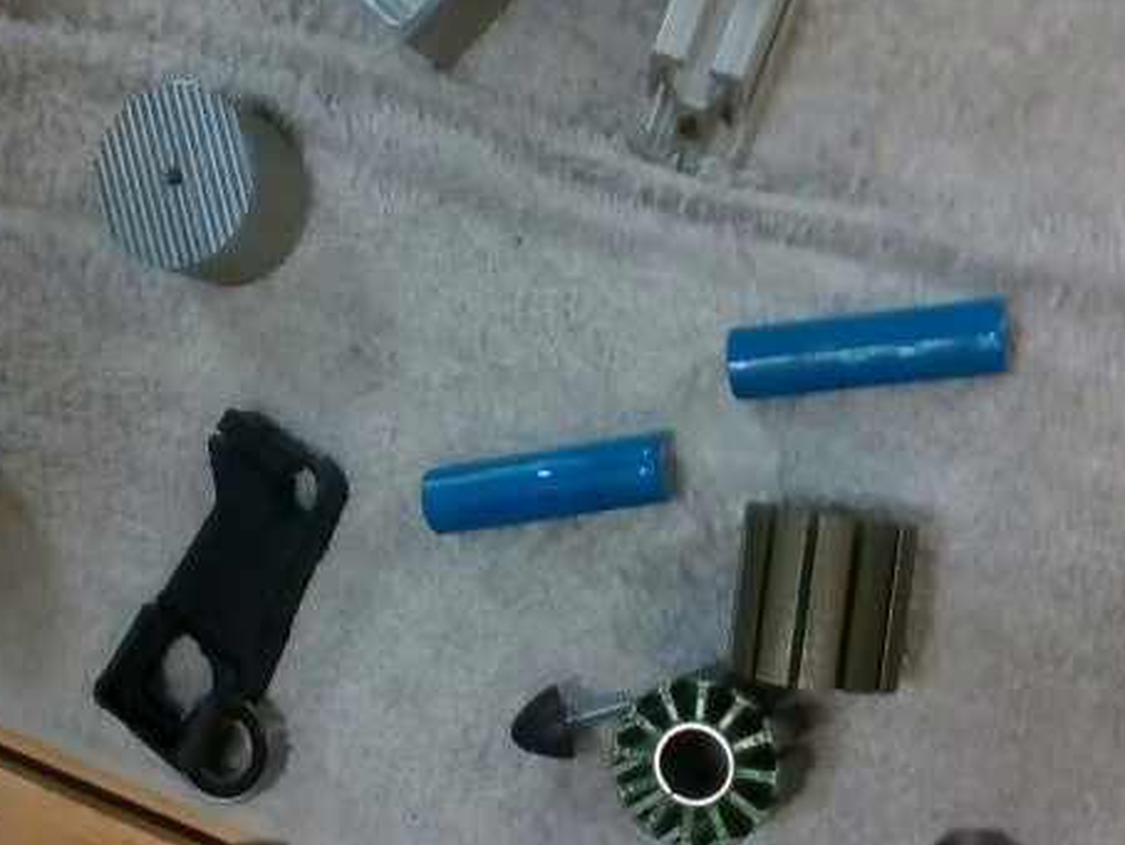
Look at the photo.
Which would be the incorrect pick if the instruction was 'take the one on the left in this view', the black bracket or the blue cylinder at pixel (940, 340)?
The blue cylinder

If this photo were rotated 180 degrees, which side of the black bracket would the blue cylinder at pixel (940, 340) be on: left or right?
Left

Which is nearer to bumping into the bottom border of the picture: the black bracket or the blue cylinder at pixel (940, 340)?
The black bracket

